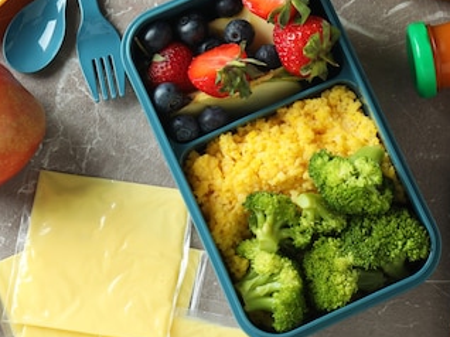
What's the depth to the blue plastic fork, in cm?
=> 67.7 cm.
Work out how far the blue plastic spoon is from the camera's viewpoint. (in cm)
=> 67.9 cm.
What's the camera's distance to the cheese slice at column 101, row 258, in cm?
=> 67.1 cm.
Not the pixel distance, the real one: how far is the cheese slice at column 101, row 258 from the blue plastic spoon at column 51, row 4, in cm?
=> 13.7 cm.
